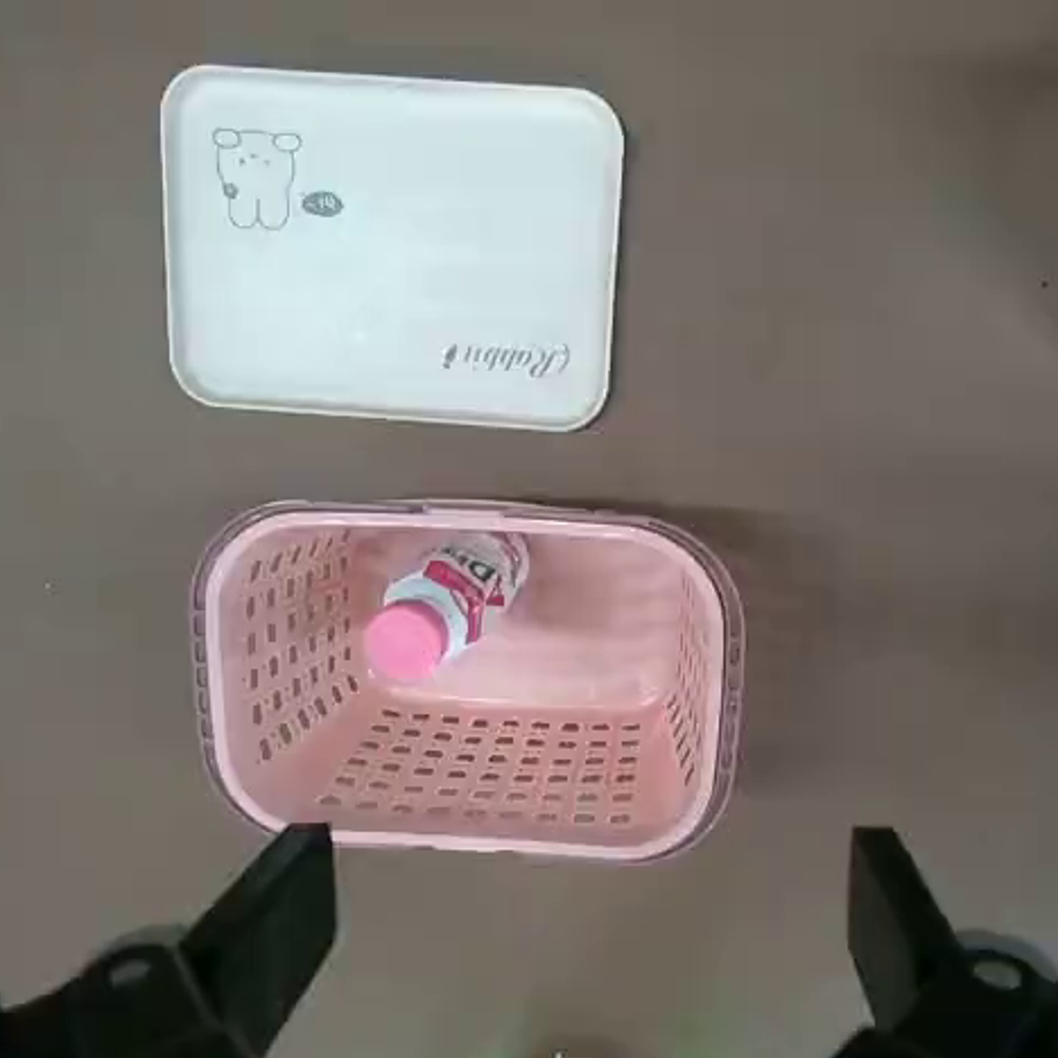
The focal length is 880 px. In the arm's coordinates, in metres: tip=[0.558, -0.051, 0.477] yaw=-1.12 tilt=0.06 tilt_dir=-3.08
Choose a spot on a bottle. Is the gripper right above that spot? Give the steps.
Bottle: pixel (466, 582)
Going straight down, the gripper lands at: (651, 542)
Offset right in the image ≈ -0.105 m
Offset up in the image ≈ -0.026 m
Image right, in the arm's axes = (cos(yaw), sin(yaw)) = (cos(-1.12), sin(-1.12)) = (0.436, -0.900)
Image up, in the arm's axes = (-sin(yaw), cos(yaw)) = (0.900, 0.436)
Move = offset right · image right + offset up · image up = -0.105 · (0.436, -0.900) + (-0.026) · (0.900, 0.436) = (-0.069, 0.083) m
New position = tip + move = (0.558, -0.051) + (-0.069, 0.083) = (0.489, 0.032) m
Distance to move = √((-0.069)² + 0.083²) = 0.108 m
Lined up (within 0.02 m)? 0.108 ≥ 0.02, so no
